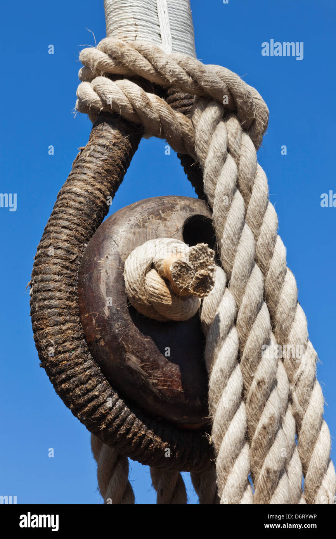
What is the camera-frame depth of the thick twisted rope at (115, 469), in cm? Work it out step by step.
Edges: (92, 434), (105, 503)
True size across the view ≈ 6.7 cm
Size in the image = √((105 − 92)² + (503 − 434)²) = 70 px
Focal length ≈ 940 px
Distance from the camera = focal length × true size ÷ size in the image = 940 × 6.7 ÷ 70 = 90.0 cm
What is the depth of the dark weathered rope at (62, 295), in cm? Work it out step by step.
Edges: (97, 118), (177, 470)
True size across the view ≈ 30.8 cm
Size in the image = √((177 − 97)² + (470 − 118)²) = 361 px
Distance from the camera = focal length × true size ÷ size in the image = 940 × 30.8 ÷ 361 = 80.2 cm
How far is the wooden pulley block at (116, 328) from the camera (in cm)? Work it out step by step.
Edges: (163, 195), (155, 418)
True size across the view ≈ 18.9 cm
Size in the image = √((163 − 155)² + (418 − 195)²) = 223 px
Distance from the camera = focal length × true size ÷ size in the image = 940 × 18.9 ÷ 223 = 79.7 cm
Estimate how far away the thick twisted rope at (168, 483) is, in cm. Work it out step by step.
Edges: (153, 486), (185, 486)
True size across the view ≈ 3.2 cm
Size in the image = 185 − 153 = 32 px
Distance from the camera = focal length × true size ÷ size in the image = 940 × 3.2 ÷ 32 = 94.0 cm
